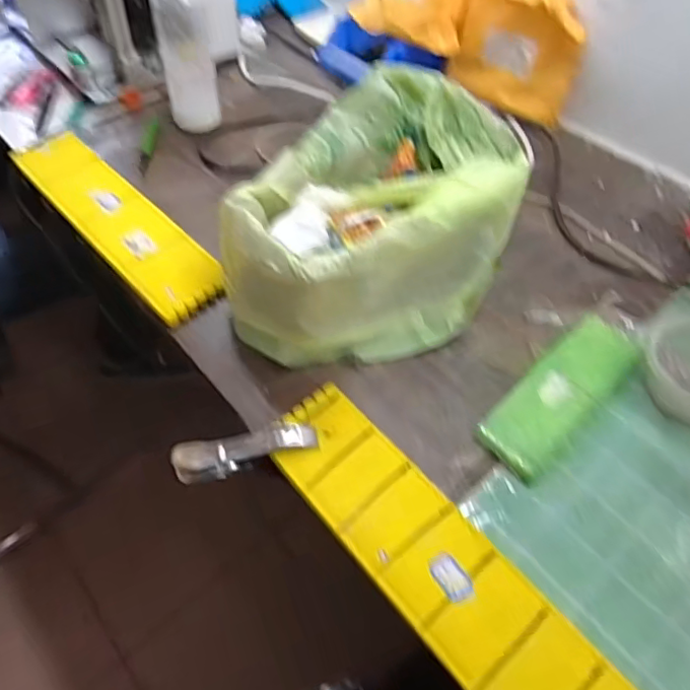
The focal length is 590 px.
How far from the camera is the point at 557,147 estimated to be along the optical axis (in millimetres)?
723

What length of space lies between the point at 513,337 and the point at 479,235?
103 millimetres

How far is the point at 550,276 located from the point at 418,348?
17.7cm

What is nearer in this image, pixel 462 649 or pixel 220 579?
pixel 462 649

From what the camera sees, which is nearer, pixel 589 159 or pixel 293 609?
pixel 589 159

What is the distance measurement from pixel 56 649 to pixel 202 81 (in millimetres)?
914

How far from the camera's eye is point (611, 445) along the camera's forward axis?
507mm

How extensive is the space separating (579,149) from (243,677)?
985 millimetres

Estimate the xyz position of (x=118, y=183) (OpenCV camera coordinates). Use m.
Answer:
(-0.268, -0.192, 0.659)

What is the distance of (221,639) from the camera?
107.4 centimetres

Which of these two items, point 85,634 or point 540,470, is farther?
point 85,634

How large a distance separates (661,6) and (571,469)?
51.9cm

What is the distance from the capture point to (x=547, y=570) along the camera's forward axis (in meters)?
0.453

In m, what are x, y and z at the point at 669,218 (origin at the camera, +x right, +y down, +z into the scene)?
(0.370, -0.148, 0.670)

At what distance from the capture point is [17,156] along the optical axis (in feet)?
2.199

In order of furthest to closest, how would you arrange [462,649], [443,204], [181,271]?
[181,271] → [443,204] → [462,649]

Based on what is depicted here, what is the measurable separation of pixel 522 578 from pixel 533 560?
22 mm

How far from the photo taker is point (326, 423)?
0.501 m

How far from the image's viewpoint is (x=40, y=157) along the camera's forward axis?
674mm

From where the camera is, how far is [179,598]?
1076 mm

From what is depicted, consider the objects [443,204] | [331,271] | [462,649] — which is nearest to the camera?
[462,649]

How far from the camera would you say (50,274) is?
1.082 m

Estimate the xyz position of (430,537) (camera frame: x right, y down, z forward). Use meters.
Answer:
(0.061, 0.135, 0.449)
